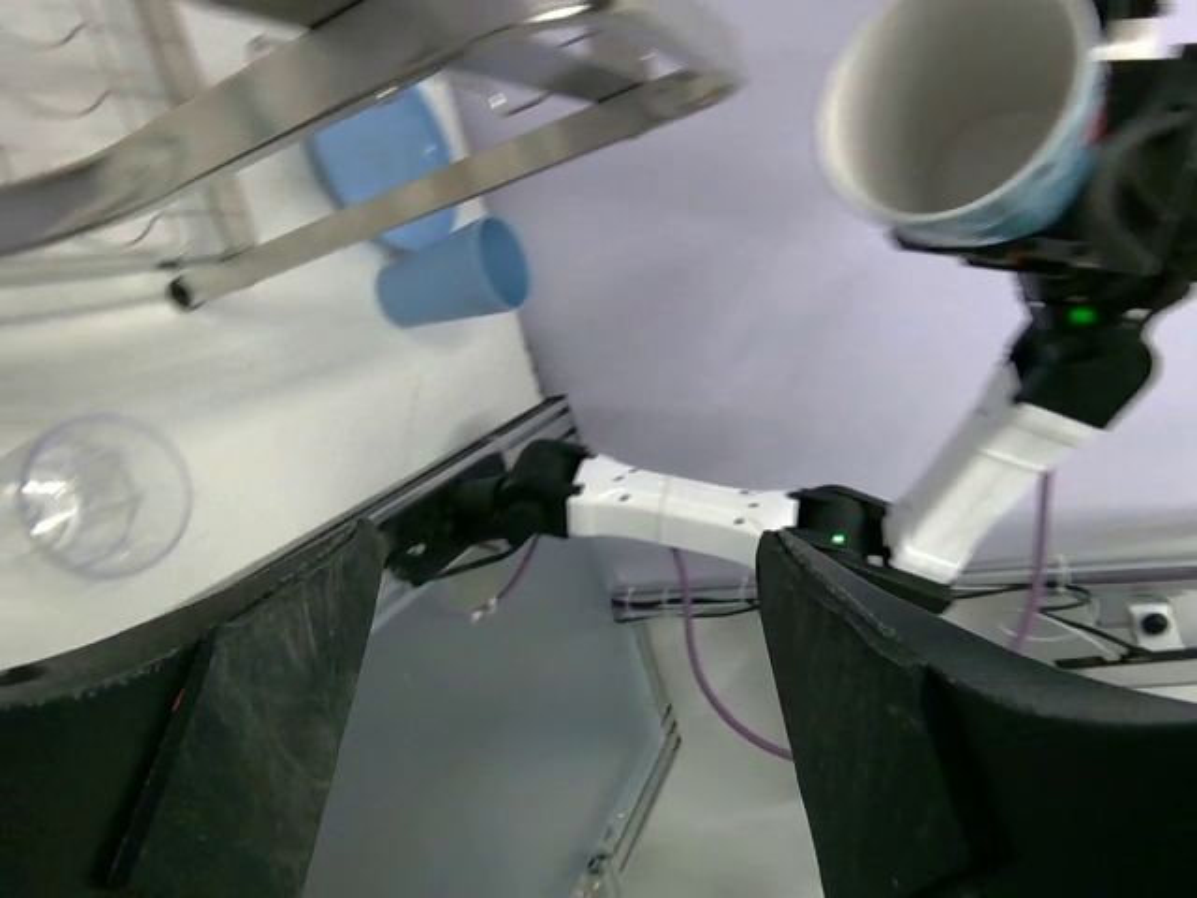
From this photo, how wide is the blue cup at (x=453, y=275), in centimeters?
Somewhere near 7.2 centimeters.
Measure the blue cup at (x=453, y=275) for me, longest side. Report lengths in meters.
0.143 meters, roughly.
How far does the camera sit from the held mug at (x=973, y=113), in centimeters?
Around 27.2 centimeters.
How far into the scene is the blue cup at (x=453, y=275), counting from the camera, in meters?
The camera is 0.640 meters from the blue cup at (x=453, y=275).
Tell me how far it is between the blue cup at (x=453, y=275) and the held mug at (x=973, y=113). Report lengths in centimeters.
~45.5 centimeters
